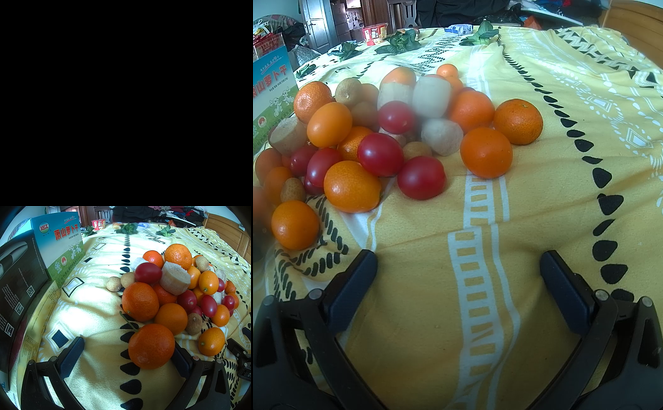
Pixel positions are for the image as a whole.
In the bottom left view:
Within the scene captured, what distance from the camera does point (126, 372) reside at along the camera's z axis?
0.073 metres

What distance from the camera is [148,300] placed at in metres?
0.086

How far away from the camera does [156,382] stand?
65mm

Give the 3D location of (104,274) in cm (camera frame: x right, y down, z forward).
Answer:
(-3.5, -5.8, 14.7)

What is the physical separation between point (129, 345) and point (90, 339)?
0.043 m

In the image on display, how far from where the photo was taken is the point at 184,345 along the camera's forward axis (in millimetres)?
86

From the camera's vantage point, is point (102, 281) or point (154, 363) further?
point (102, 281)

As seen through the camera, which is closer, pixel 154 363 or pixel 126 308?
pixel 154 363

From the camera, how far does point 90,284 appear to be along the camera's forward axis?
0.134 m

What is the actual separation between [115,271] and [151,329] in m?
0.124

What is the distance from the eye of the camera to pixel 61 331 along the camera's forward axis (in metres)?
0.096

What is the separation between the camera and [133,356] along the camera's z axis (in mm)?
71

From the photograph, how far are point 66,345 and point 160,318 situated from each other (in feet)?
0.340

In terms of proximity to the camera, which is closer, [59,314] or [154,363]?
[154,363]

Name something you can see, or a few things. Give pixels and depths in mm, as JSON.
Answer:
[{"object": "stemmed mandarin", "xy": [151, 346], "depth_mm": 64}, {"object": "yellow cloth", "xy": [97, 303], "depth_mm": 114}]

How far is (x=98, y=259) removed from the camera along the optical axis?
0.606 ft

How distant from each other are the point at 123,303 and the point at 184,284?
64 mm

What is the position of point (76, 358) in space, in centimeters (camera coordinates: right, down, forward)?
(-4.5, 4.4, 7.4)
